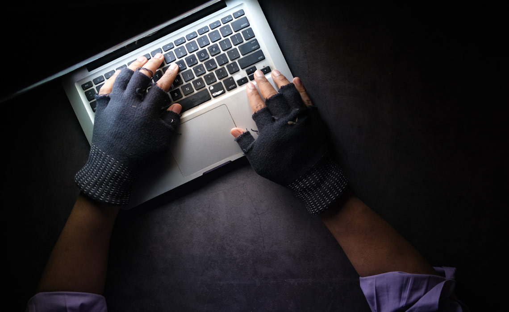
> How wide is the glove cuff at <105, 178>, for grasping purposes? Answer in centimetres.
8.0 centimetres
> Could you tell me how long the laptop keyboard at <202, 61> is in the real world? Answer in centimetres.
26.6 centimetres
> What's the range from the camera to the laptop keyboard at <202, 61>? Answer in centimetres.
50.0 centimetres
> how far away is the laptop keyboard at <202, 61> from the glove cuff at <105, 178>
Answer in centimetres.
22.2 centimetres
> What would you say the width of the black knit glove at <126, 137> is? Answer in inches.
4.3 inches
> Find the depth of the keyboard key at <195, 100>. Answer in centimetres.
50.0 centimetres
